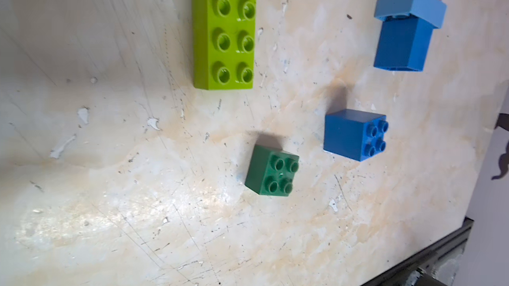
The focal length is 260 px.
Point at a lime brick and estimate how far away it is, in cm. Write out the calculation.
Location: (224, 20)
Opposite edges: (193, 20), (255, 20)
Apparent size = 255 − 193 = 62 px
Real size ≈ 3.4 cm
Distance from the camera = focal length × real size ÷ apparent size = 260 × 3.4 ÷ 62 = 14.3 cm
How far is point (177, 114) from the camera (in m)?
0.161
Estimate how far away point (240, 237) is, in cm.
21.8
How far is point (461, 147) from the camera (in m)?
0.460
